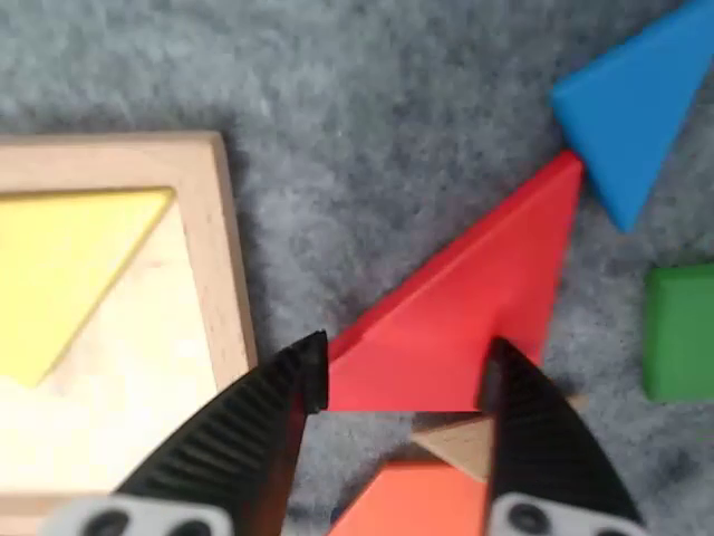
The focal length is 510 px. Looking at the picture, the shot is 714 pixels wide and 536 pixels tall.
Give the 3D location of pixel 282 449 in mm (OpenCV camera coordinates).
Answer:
(-12, 34, 92)

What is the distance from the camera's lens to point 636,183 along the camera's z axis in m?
0.102

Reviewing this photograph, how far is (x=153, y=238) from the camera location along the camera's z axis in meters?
0.120

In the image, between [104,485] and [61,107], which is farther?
[104,485]

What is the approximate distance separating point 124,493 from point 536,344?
3.64 inches

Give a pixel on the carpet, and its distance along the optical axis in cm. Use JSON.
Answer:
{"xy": [336, 101], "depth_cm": 10.5}

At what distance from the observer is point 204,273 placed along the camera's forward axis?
116 mm

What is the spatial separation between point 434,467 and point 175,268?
0.093 metres

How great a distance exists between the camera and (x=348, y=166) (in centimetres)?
11.2

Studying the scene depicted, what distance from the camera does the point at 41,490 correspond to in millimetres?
163

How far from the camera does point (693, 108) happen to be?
102mm

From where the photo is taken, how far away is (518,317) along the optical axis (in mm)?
119

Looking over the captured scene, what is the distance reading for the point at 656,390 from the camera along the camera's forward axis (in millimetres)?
126

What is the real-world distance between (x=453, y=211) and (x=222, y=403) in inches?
2.52

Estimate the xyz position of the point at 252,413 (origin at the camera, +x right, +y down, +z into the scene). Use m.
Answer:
(-0.019, 0.029, 0.096)

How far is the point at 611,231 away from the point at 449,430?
68 millimetres

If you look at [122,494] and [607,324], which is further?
[607,324]

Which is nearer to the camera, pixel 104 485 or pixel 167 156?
pixel 167 156

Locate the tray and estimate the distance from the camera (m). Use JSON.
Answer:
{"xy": [220, 251], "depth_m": 0.114}
